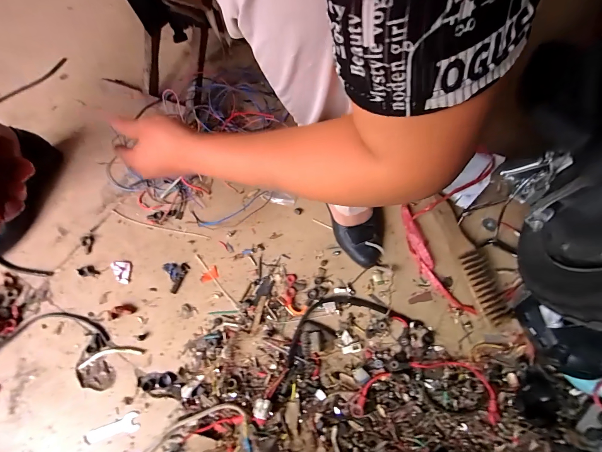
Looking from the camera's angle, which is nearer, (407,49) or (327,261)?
(407,49)

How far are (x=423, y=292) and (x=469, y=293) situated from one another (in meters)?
0.074

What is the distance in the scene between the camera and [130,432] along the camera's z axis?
43.2 cm

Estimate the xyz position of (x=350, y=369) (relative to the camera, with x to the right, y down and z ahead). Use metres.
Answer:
(0.077, 0.223, 0.467)

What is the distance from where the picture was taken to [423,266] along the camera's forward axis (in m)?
0.528

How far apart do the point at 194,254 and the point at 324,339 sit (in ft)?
0.876

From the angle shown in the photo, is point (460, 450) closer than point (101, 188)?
Yes

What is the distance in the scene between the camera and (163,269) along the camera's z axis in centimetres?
52.4

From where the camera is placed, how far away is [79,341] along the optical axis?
0.472m

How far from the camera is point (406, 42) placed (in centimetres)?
14.1

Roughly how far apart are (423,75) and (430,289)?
444 mm

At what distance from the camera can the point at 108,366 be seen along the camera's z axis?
464 millimetres

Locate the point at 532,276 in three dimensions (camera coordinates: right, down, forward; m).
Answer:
(0.316, 0.070, 0.414)

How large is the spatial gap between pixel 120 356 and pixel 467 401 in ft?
1.751

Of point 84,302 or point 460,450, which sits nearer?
point 460,450

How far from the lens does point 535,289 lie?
1.300ft

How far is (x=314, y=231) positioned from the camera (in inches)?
21.88

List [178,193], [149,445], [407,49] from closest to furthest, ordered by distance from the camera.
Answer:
[407,49] < [149,445] < [178,193]

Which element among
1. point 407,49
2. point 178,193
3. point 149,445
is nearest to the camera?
point 407,49

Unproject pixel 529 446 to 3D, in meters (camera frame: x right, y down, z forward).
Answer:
(0.328, 0.317, 0.432)

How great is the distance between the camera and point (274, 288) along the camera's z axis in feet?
1.686

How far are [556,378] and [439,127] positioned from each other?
1.681 ft

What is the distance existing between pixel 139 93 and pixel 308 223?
0.448 m
